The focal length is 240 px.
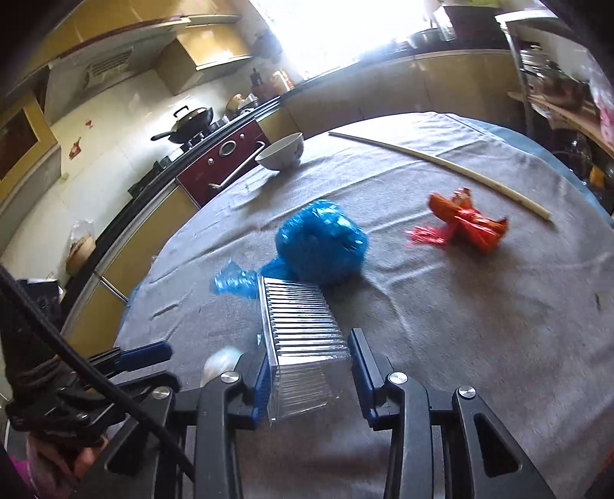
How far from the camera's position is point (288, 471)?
4.42 inches

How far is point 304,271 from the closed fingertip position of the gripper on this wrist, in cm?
6.2

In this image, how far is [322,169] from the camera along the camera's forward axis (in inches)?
15.41

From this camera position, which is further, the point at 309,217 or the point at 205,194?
the point at 205,194

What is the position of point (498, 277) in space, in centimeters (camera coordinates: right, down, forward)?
(13.5, 0.5, 13.0)

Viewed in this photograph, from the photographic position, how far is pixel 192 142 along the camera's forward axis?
2.870ft

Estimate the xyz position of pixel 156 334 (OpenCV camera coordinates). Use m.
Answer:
(-0.242, 0.099, 0.304)

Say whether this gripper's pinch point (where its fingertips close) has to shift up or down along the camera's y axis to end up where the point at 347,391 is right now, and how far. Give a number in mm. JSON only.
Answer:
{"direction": "down", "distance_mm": 41}

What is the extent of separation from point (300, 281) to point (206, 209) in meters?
0.55

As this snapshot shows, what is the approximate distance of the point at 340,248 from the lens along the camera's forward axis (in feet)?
0.56

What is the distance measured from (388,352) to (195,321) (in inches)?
9.24

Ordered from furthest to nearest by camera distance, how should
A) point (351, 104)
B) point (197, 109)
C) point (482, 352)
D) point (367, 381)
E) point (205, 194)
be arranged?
1. point (351, 104)
2. point (197, 109)
3. point (205, 194)
4. point (482, 352)
5. point (367, 381)

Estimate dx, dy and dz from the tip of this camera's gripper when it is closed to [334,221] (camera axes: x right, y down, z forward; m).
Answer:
(0.016, -0.072, 0.037)

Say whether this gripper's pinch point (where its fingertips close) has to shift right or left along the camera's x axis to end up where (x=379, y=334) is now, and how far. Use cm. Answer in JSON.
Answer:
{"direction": "right", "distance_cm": 4.6}

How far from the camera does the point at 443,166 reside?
242 millimetres

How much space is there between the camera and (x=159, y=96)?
1.00 m

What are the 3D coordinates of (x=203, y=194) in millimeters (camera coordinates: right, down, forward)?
(-402, -288, 789)

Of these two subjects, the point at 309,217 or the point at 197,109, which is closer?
the point at 309,217

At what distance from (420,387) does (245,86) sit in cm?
228.7

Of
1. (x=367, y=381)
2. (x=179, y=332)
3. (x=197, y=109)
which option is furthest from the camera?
(x=197, y=109)

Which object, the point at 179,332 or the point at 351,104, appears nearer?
the point at 179,332

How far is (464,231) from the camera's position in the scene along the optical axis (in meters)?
0.15

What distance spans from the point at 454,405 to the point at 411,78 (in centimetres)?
143.5

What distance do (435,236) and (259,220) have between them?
267mm

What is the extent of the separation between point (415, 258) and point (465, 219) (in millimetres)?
53

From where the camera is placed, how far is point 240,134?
929mm

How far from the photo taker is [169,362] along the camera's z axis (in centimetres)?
24.2
